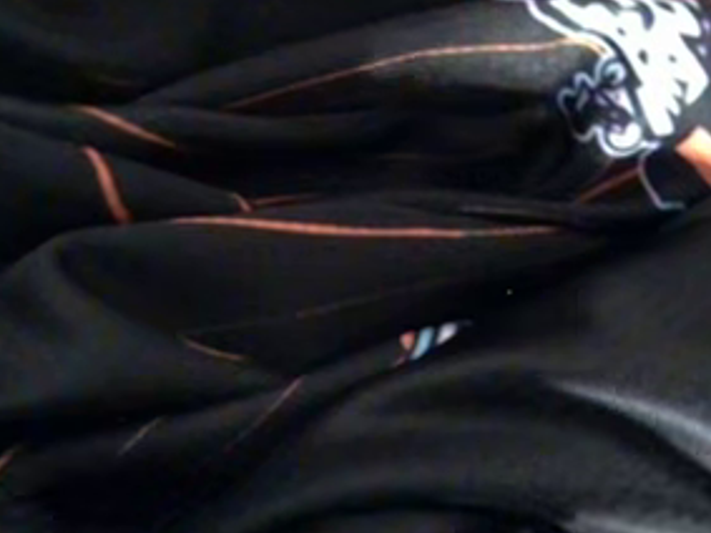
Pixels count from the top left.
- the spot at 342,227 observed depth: 0.107 meters
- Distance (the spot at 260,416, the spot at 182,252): 0.023 meters
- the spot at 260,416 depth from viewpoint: 0.101 meters
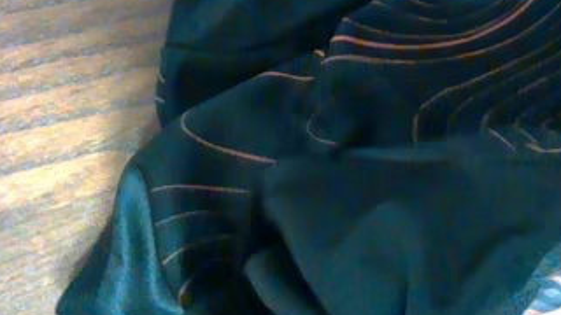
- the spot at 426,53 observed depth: 0.229 meters
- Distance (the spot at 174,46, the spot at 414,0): 0.098 meters
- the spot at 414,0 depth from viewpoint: 0.230 meters
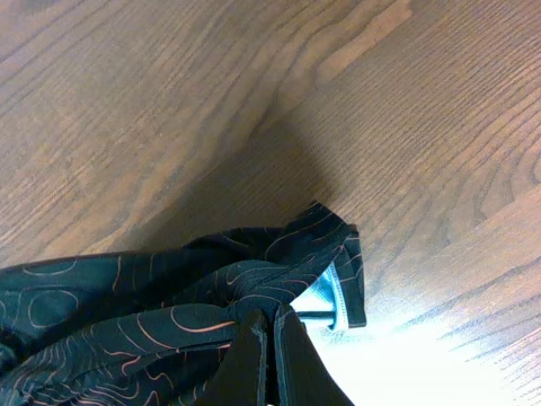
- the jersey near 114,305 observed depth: 0.370 meters
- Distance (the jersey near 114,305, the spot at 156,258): 0.068 meters
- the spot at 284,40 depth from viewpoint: 0.338 meters
